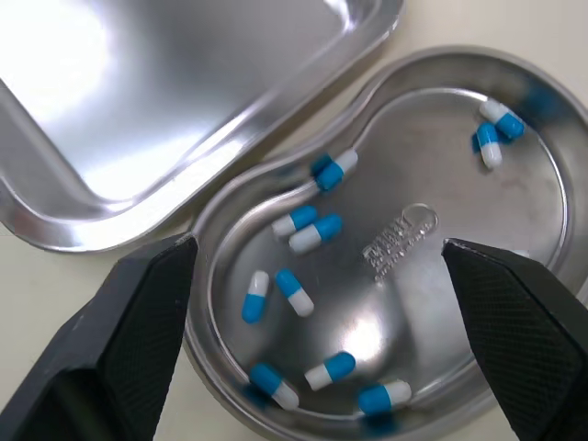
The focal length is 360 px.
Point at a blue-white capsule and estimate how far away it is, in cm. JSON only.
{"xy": [340, 365], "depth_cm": 13.5}
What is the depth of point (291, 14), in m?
0.196
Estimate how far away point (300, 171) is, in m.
0.149
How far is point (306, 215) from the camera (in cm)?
15.1
